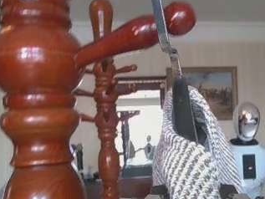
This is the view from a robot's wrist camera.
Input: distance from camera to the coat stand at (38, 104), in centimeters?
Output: Approximately 30.4 cm.
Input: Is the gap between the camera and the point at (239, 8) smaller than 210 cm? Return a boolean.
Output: False
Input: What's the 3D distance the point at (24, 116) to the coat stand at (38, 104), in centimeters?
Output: Approximately 1.6 cm.
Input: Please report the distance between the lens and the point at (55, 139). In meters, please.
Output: Approximately 0.309 m.
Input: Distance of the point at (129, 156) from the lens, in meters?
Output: Approximately 3.541 m.
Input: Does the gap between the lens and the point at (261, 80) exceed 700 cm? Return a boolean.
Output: False
